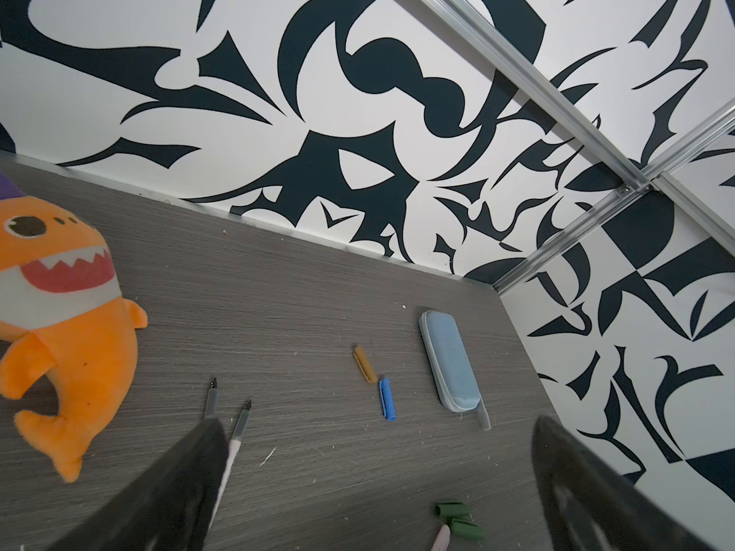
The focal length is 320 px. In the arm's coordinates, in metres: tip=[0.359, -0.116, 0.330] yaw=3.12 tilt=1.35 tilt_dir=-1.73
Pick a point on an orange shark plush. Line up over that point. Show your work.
Orange shark plush: pixel (21, 276)
Where the gripper would land: below the picture
Gap right in the picture ≈ -0.193 m
Gap up in the picture ≈ 0.145 m
Picture right, in the arm's axes = (cos(yaw), sin(yaw)) = (cos(3.12), sin(3.12)) = (-1.000, 0.022)
Picture up, in the arm's axes = (-sin(yaw), cos(yaw)) = (-0.022, -1.000)
Move = gap right × picture right + gap up × picture up = -0.193 × (-1.000, 0.022) + 0.145 × (-0.022, -1.000) = (0.190, -0.149) m
New position = tip + move = (0.359, -0.116) + (0.190, -0.149) = (0.549, -0.265) m
Distance to move = √(0.190² + (-0.149)²) = 0.241 m
Lined up already (within 0.02 m)? 0.241 ≥ 0.02, so no
